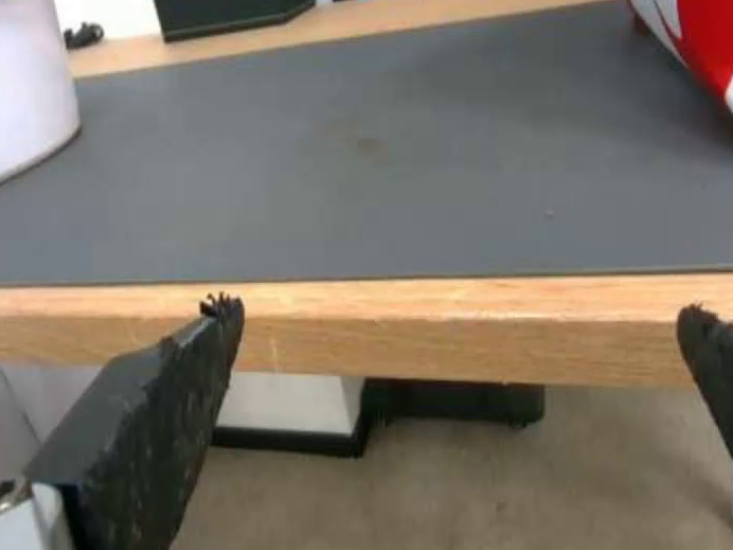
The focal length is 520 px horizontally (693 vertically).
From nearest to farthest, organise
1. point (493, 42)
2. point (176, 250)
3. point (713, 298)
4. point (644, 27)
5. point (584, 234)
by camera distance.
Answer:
point (713, 298)
point (584, 234)
point (176, 250)
point (644, 27)
point (493, 42)

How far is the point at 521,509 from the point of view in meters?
1.04

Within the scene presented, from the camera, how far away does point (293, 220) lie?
0.29m

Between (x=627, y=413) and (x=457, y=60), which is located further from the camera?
(x=627, y=413)

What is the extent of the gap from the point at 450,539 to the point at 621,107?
871mm

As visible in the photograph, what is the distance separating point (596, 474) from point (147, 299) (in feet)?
3.42

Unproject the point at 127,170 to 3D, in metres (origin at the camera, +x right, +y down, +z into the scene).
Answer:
(-0.176, -0.058, 0.406)

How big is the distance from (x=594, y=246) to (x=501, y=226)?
0.04 m

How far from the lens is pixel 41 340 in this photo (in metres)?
0.29

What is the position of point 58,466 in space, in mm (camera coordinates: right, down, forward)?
(-44, 21, 77)

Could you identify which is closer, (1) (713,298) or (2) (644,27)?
(1) (713,298)

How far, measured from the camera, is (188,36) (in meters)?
0.80

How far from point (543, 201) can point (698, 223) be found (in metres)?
0.07

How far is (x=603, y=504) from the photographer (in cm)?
100.5

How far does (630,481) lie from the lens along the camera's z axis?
102.6 cm

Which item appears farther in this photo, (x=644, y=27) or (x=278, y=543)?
(x=278, y=543)

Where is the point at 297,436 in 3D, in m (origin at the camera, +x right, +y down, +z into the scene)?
(-0.169, 0.301, 1.288)

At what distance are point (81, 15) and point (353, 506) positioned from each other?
2.933ft

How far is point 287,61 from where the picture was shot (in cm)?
55.4

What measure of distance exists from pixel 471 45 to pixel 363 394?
899mm

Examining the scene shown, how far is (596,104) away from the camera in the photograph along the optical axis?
1.052ft

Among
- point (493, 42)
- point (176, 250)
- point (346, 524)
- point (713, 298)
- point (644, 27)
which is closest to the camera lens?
point (713, 298)

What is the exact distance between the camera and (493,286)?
213 millimetres
